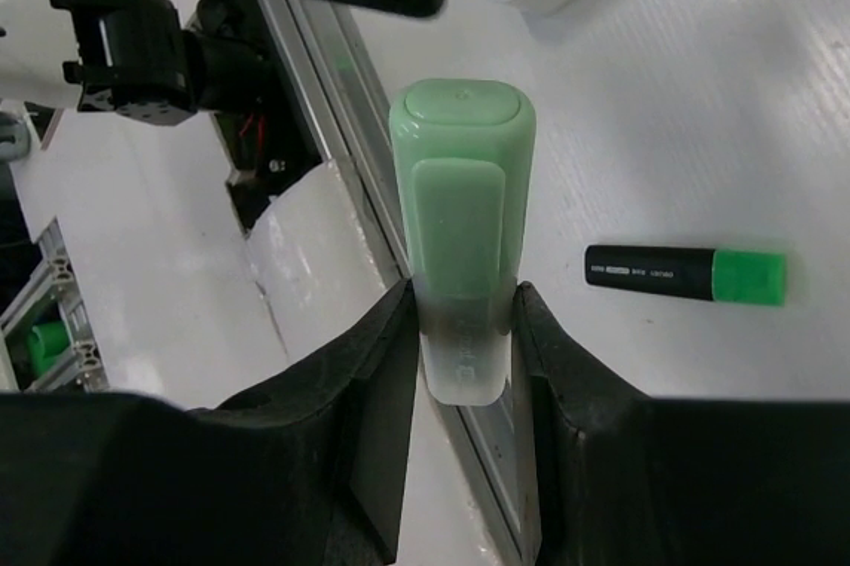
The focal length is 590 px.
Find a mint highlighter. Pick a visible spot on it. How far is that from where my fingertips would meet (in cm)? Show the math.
Where the fingertips would meet: pixel (465, 293), depth ≈ 14.9 cm
Mint highlighter: pixel (464, 134), depth ≈ 8.7 cm
Forward = object depth - fingertip depth = 8.7 - 14.9 = -6.2 cm
Right of the fingertips ≈ 0.2 cm
Down from the fingertips ≈ -3.2 cm
Straight-line distance = √(forward² + right² + down²) = √((-6.2)² + 0.2² + (-3.2)²) = 7.0 cm
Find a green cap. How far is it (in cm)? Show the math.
Location: (751, 278)
Edge pixels: (746, 303), (751, 253)
Apparent span = √((751 - 746)² + (303 - 253)²) = 50 px
Actual span ≈ 2.5 cm
Depth = focal length × actual span / apparent span = 590 × 2.5 / 50 = 29.5 cm
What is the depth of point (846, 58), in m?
0.27
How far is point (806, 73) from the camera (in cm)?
27.7
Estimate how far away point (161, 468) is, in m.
0.04
